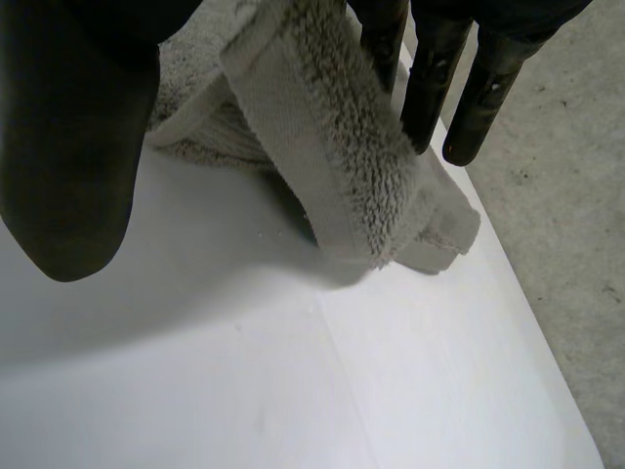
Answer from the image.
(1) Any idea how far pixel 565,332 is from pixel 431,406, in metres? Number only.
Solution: 0.490
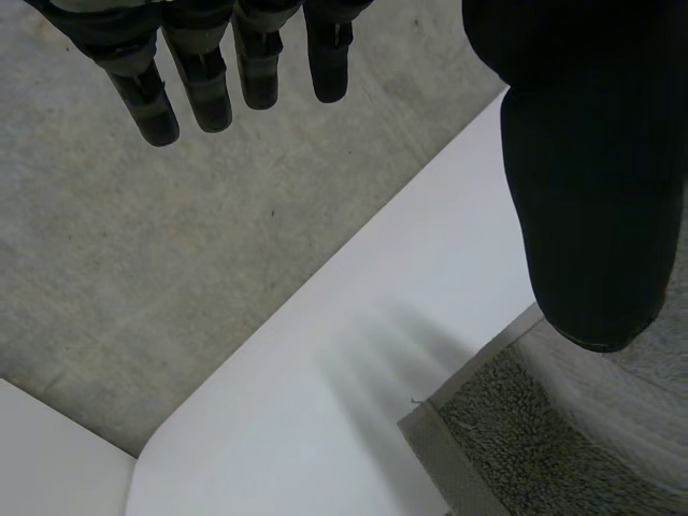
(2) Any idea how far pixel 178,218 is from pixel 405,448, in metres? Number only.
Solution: 0.388
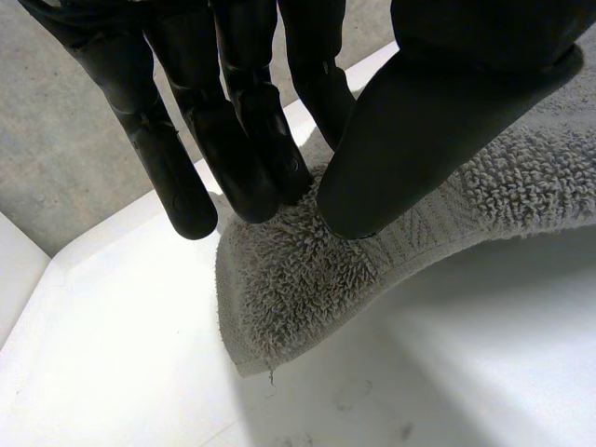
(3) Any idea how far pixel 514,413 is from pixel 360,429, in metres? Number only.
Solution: 0.055
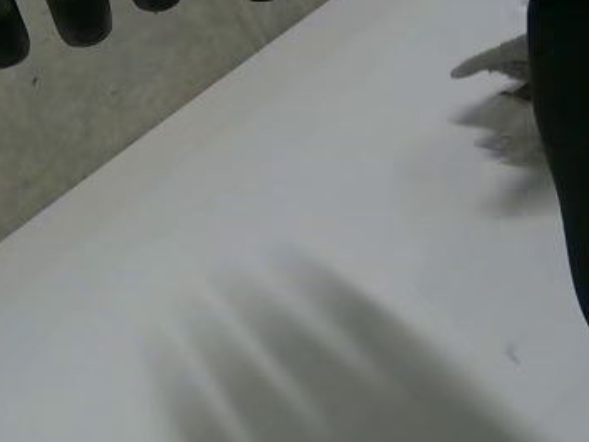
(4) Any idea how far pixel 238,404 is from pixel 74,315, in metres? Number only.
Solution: 0.181
